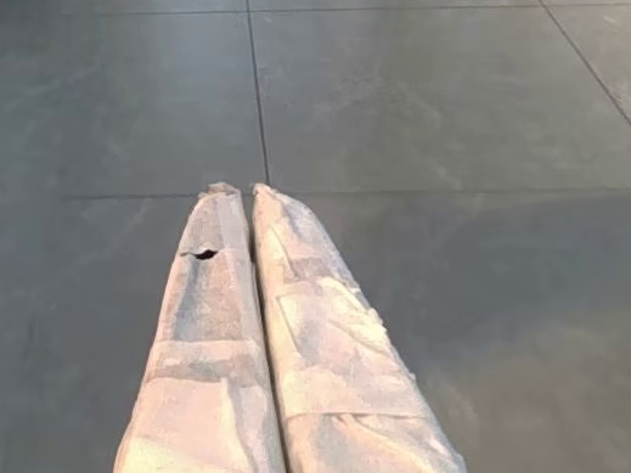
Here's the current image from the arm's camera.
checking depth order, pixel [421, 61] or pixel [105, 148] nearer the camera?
pixel [105, 148]

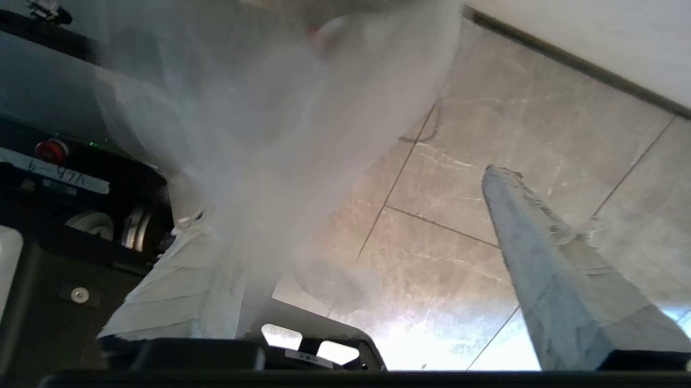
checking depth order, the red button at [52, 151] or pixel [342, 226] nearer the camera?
red button at [52, 151]

